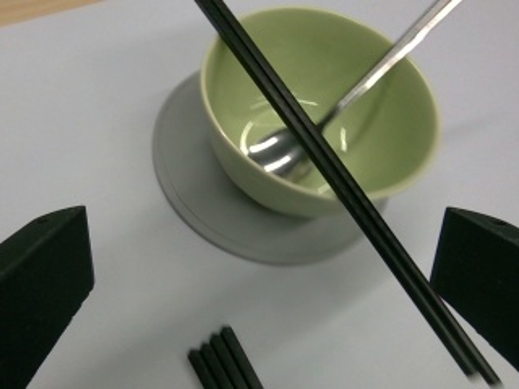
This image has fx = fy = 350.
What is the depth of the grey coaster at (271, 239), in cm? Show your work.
Actual span ≈ 13.4 cm
Edges: (158, 116), (313, 261)
Apparent span = √((313 − 158)² + (261 − 116)²) = 212 px
Distance = focal length × actual span / apparent span = 350 × 13.4 / 212 = 22.1 cm
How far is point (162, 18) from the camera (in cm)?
27.9
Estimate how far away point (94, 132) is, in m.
0.224
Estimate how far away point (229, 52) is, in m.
0.191
